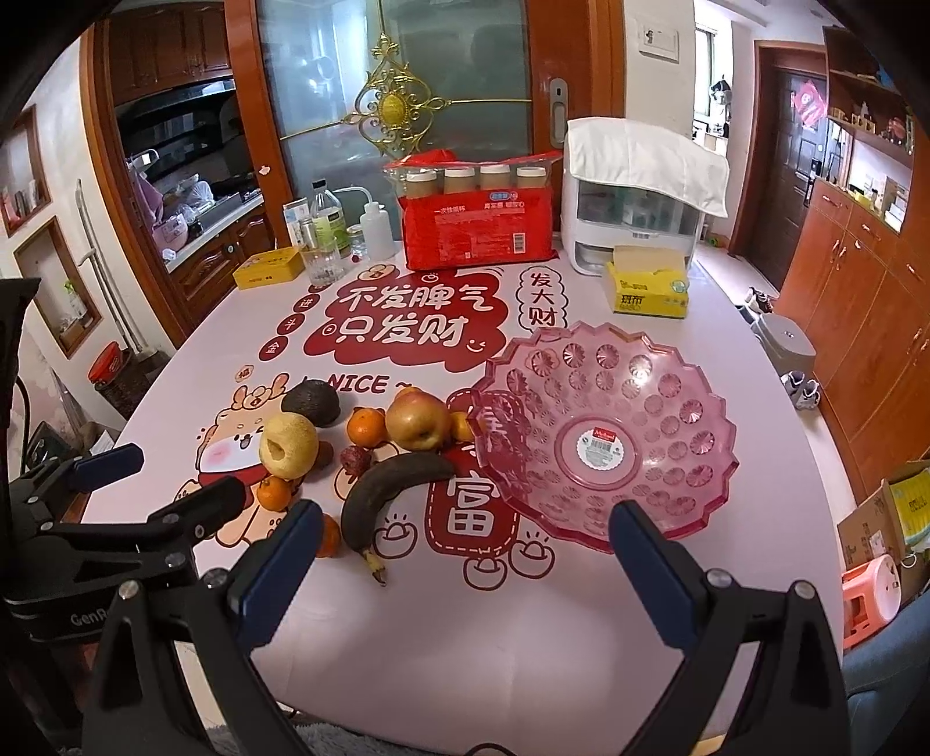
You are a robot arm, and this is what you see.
Direction check: does moving the cloth at (608, 150) to the apple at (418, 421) mean going left or right in the image?
Answer: left
Looking at this image, is the apple too wide for a gripper whose fingers open to 43 millimeters? True or false?
Answer: True.
Using the cloth at (608, 150) as the anchor, which vertical direction in the image is the apple? Answer up or down.
Answer: down
